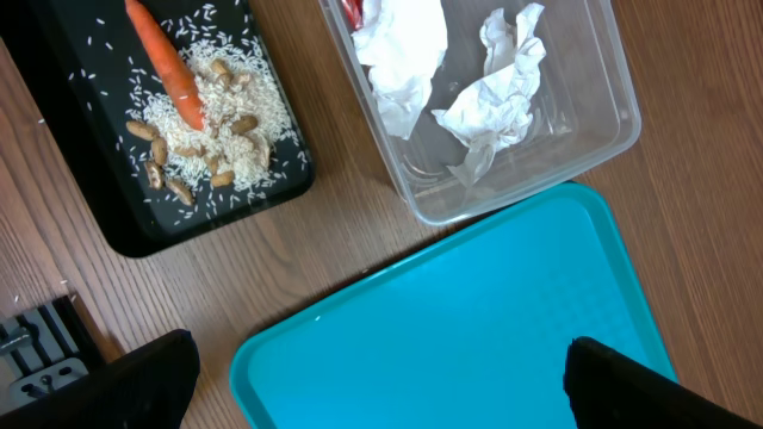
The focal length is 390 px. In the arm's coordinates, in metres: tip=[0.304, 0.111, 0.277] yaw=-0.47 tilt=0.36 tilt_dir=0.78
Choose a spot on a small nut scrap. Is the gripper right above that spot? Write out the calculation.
Small nut scrap: pixel (175, 186)
Spot straight below the gripper: (347, 218)
Error right in the image ≈ -0.156 m
Error up in the image ≈ 0.031 m
Image right, in the arm's axes = (cos(yaw), sin(yaw)) = (cos(-0.47), sin(-0.47)) = (0.892, -0.453)
Image up, in the arm's axes = (-sin(yaw), cos(yaw)) = (0.453, 0.892)
Move = error right × image right + error up × image up = -0.156 × (0.892, -0.453) + 0.031 × (0.453, 0.892) = (-0.125, 0.098) m
Target = tip + move = (0.304, 0.111) + (-0.125, 0.098) = (0.179, 0.209) m
Length of the move = √((-0.125)² + 0.098²) = 0.159 m
Lined up (within 0.02 m)? 0.159 ≥ 0.02, so no
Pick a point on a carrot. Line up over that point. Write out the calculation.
Carrot: pixel (175, 76)
Spot straight below the gripper: (347, 218)
Error right in the image ≈ -0.144 m
Error up in the image ≈ 0.122 m
Image right, in the arm's axes = (cos(yaw), sin(yaw)) = (cos(-0.47), sin(-0.47)) = (0.892, -0.453)
Image up, in the arm's axes = (-sin(yaw), cos(yaw)) = (0.453, 0.892)
Move = error right × image right + error up × image up = -0.144 × (0.892, -0.453) + 0.122 × (0.453, 0.892) = (-0.073, 0.174) m
Target = tip + move = (0.304, 0.111) + (-0.073, 0.174) = (0.231, 0.285) m
Length of the move = √((-0.073)² + 0.174²) = 0.189 m
Lined up before moving (within 0.02 m)? 0.189 ≥ 0.02, so no
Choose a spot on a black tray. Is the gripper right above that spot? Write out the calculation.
Black tray: pixel (49, 28)
Spot straight below the gripper: (347, 218)
Error right in the image ≈ -0.254 m
Error up in the image ≈ 0.165 m
Image right, in the arm's axes = (cos(yaw), sin(yaw)) = (cos(-0.47), sin(-0.47)) = (0.892, -0.453)
Image up, in the arm's axes = (-sin(yaw), cos(yaw)) = (0.453, 0.892)
Move = error right × image right + error up × image up = -0.254 × (0.892, -0.453) + 0.165 × (0.453, 0.892) = (-0.152, 0.262) m
Target = tip + move = (0.304, 0.111) + (-0.152, 0.262) = (0.152, 0.373) m
Length of the move = √((-0.152)² + 0.262²) = 0.303 m
Lined up (within 0.02 m)? 0.303 ≥ 0.02, so no
